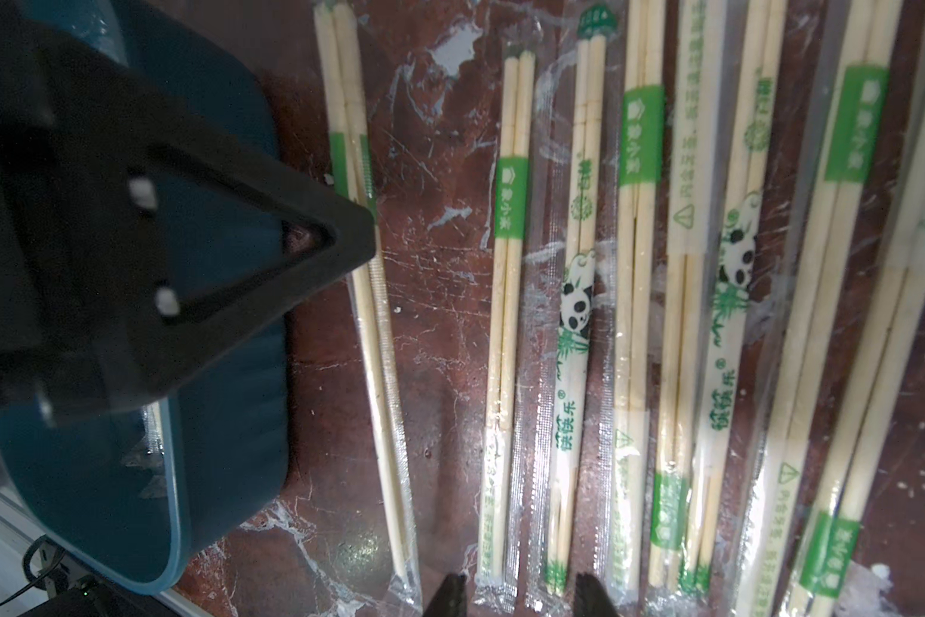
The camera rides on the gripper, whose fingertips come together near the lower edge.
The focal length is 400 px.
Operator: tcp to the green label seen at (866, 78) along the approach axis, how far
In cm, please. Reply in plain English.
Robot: The fingertips would draw level with the green label seen at (866, 78) after a forward move of 6.4 centimetres.
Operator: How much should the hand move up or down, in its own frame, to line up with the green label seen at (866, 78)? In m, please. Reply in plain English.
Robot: The TCP, moving up or down in the end effector's frame to center on the green label seen at (866, 78), needs to go 0.102 metres up.
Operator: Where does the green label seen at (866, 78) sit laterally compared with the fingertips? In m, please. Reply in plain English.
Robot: The side-to-side move that centers the gripper on the green label seen at (866, 78) is 0.091 metres to the right.
